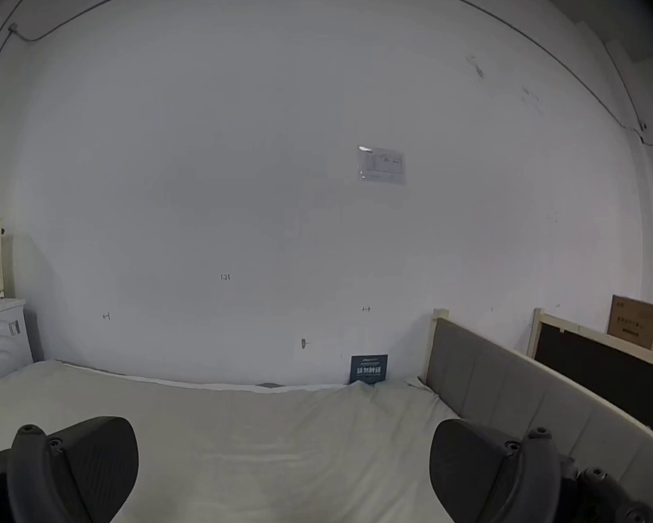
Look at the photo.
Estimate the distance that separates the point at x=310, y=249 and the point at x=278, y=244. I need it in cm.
Roughly 13.0 cm.
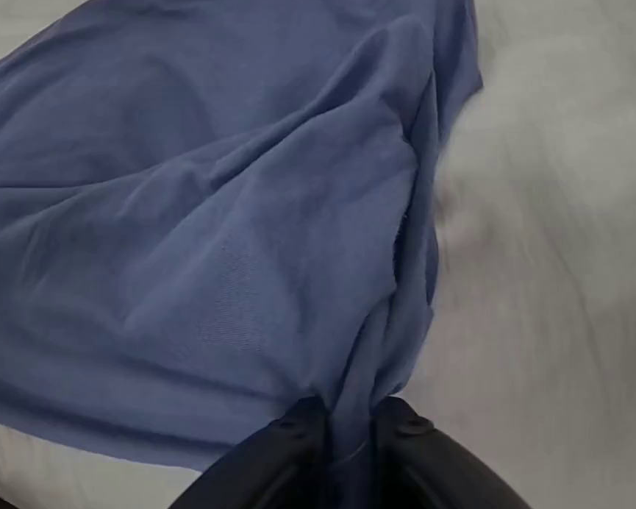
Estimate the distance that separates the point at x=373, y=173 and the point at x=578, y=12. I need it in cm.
Roughly 16.1 cm.
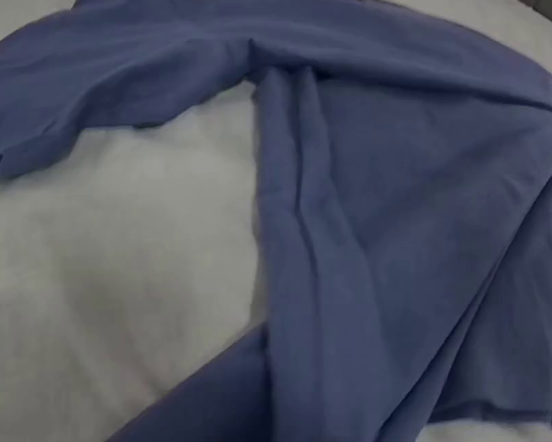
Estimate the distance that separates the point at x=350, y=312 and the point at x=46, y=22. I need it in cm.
Roughly 30.9 cm.
